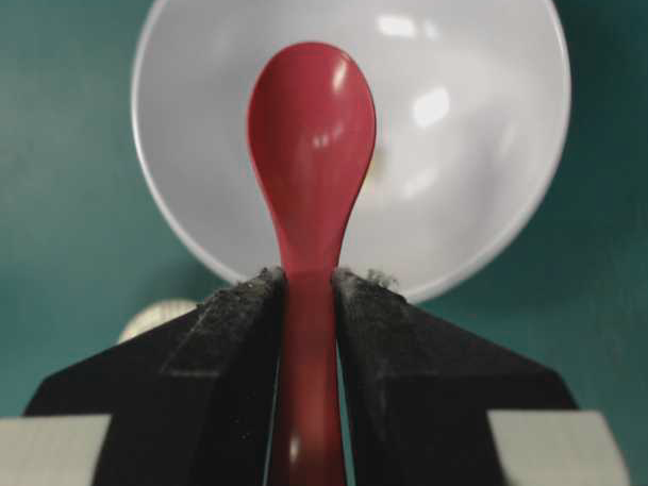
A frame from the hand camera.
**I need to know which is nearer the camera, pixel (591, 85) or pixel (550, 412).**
pixel (550, 412)

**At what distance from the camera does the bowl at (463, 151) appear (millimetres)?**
273

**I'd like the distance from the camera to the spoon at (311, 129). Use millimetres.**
181

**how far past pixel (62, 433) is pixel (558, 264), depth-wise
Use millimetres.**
208

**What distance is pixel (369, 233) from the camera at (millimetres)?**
275

